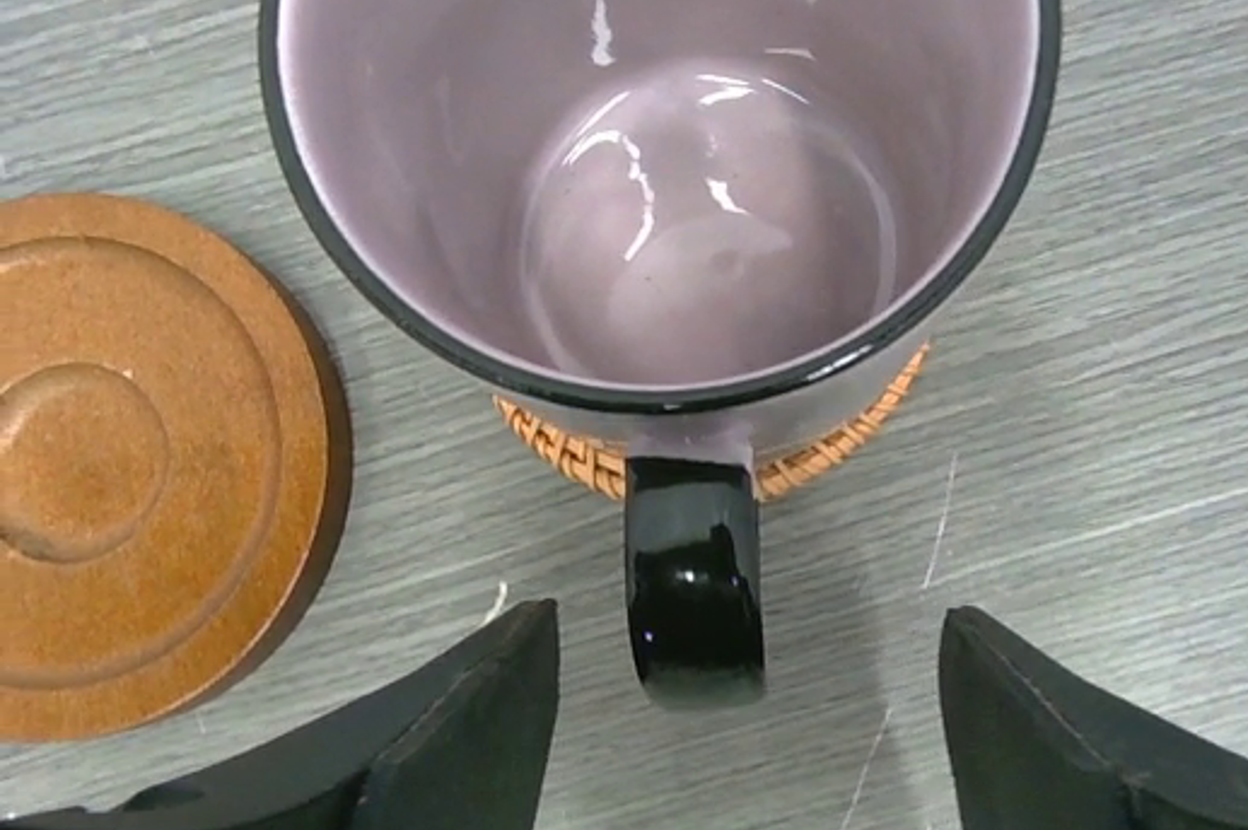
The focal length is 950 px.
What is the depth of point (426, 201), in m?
0.139
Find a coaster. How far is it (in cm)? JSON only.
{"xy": [175, 418], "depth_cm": 18.8}
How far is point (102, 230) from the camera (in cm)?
18.8
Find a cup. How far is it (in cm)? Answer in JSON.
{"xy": [672, 177], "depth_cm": 18.9}
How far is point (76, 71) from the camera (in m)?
0.202
